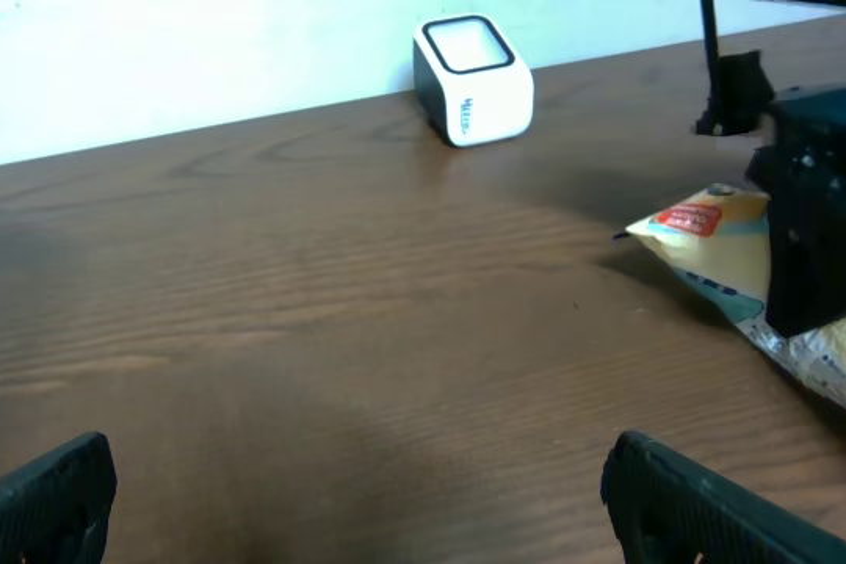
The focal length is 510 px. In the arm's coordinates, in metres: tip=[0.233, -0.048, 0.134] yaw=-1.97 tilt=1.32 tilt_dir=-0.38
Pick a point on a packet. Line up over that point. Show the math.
Packet: at (719, 249)
Going straight down, the gripper lands: below the image
Gap right in the image: about 0.190 m
Gap up in the image: about 0.165 m
Image right, in the arm's axes = (cos(yaw), sin(yaw)) = (cos(-1.97), sin(-1.97)) = (-0.389, -0.921)
Image up, in the arm's axes = (-sin(yaw), cos(yaw)) = (0.921, -0.389)
Move = gap right * image right + gap up * image up = 0.190 * (-0.389, -0.921) + 0.165 * (0.921, -0.389) = (0.078, -0.239) m
Goal = tip + move = (0.233, -0.048) + (0.078, -0.239) = (0.311, -0.287) m
Length of the move = sqrt(0.078^2 + (-0.239)^2) = 0.251 m
Lined up already (within 0.02 m)? 0.251 >= 0.02, so no
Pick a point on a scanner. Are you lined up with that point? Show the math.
Scanner: at (475, 79)
Going straight down, the gripper lands: below the image
Gap right in the image: about 0.102 m
Gap up in the image: about 0.400 m
Image right, in the arm's axes = (cos(yaw), sin(yaw)) = (cos(-1.97), sin(-1.97)) = (-0.389, -0.921)
Image up, in the arm's axes = (-sin(yaw), cos(yaw)) = (0.921, -0.389)
Move = gap right * image right + gap up * image up = 0.102 * (-0.389, -0.921) + 0.400 * (0.921, -0.389) = (0.329, -0.250) m
Goal = tip + move = (0.233, -0.048) + (0.329, -0.250) = (0.562, -0.298) m
Length of the move = sqrt(0.329^2 + (-0.250)^2) = 0.413 m
Lined up (within 0.02 m)? 0.413 >= 0.02, so no
